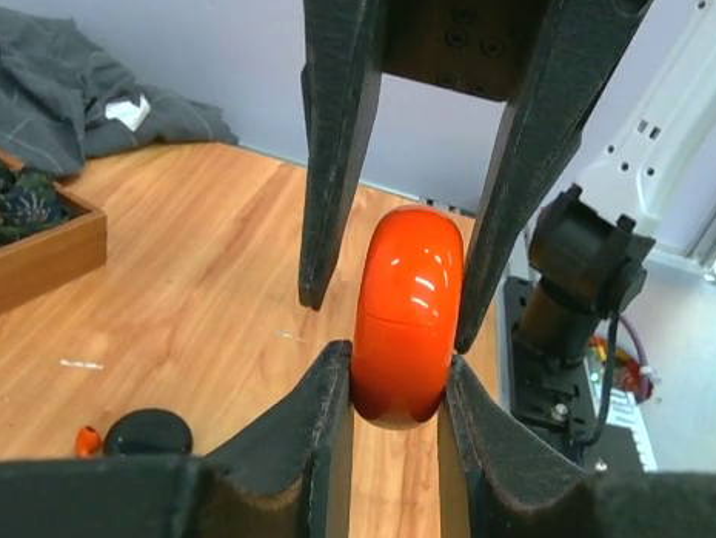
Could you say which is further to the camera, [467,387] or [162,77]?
[162,77]

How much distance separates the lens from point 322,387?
0.113 m

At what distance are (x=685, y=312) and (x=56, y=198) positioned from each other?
640mm

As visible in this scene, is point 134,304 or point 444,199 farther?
point 444,199

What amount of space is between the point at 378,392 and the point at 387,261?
0.083 feet

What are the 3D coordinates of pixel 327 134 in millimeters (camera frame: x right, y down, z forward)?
(-6, -28, 125)

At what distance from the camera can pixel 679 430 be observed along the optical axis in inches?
19.25

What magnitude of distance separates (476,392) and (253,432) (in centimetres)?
4.2

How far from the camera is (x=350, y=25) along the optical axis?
0.120 metres

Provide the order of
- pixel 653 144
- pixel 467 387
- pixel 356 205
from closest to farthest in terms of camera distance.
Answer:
pixel 467 387 → pixel 653 144 → pixel 356 205

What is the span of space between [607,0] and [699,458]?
0.474 metres

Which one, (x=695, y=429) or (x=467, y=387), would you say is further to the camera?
(x=695, y=429)

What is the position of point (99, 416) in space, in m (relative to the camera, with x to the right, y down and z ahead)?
(-0.159, 0.092, 0.379)

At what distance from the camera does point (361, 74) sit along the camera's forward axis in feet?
0.404

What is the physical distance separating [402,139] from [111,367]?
489mm

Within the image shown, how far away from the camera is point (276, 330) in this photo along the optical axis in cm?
48.1

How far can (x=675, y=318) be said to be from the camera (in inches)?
25.33

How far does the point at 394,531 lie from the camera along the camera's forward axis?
35.8 centimetres

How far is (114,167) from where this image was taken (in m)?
0.622

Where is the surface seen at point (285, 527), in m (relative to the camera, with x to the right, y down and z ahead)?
(-0.008, 0.027, 0.063)

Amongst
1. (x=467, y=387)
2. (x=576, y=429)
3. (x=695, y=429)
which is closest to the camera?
(x=467, y=387)

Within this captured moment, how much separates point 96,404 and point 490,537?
375mm

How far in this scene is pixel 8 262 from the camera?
1.355 ft
